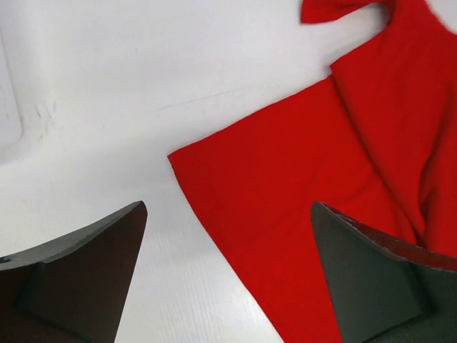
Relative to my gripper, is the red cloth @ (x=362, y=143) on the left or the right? right
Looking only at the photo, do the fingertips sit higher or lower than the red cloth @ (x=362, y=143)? lower
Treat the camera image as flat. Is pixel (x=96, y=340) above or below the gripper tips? below
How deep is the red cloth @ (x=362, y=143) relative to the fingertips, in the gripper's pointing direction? 5.8 in
